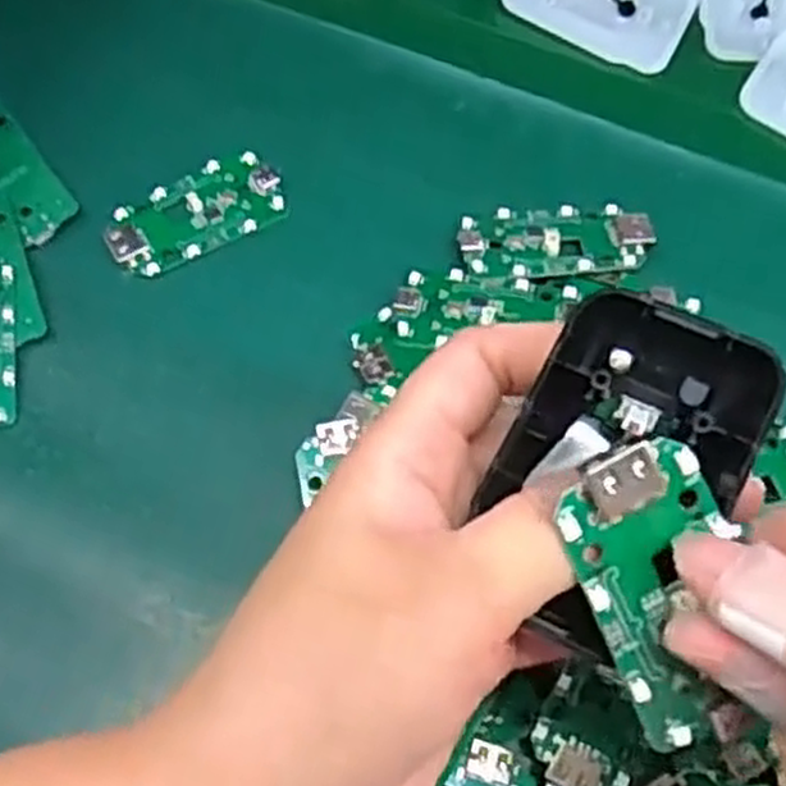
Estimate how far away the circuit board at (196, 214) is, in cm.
34.3
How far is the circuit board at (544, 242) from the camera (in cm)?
33.0
